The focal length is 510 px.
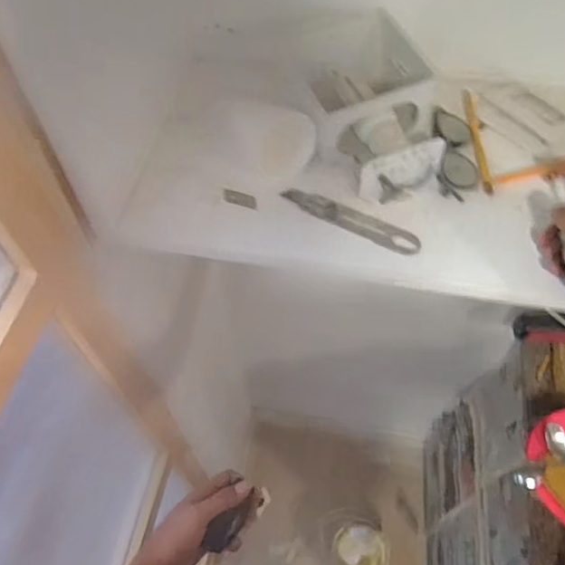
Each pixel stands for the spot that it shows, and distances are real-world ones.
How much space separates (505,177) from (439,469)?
1327mm

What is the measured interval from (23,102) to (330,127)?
31.9 cm

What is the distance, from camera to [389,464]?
1.90 meters

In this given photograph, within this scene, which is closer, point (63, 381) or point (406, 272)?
point (406, 272)

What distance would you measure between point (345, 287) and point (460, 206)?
1332 millimetres

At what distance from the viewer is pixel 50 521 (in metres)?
0.88

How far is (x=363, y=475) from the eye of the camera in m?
1.89

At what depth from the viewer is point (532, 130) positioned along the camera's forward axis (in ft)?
2.05

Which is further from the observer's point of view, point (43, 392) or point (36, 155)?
point (43, 392)

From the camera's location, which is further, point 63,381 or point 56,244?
point 63,381

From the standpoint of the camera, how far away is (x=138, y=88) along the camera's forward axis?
26.42 inches

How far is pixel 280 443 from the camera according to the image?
1883mm

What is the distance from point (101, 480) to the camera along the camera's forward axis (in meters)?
0.95

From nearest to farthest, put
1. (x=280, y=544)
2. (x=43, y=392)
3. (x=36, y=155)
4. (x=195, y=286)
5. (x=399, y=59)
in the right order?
(x=36, y=155)
(x=399, y=59)
(x=43, y=392)
(x=195, y=286)
(x=280, y=544)

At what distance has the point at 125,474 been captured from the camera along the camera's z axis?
3.228 ft

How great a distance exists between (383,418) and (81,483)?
1.26m

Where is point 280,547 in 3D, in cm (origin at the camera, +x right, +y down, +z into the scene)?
(-0.9, 91.6, 178.3)

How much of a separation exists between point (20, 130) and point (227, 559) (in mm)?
1703

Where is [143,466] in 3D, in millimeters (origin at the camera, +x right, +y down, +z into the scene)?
(-276, 365, 1007)

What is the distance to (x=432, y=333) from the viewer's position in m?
1.90

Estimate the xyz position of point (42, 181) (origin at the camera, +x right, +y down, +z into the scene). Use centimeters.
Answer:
(-22.8, -9.6, 47.4)

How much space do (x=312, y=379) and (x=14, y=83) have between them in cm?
164.6

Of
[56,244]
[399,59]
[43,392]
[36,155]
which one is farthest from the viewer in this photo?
[43,392]
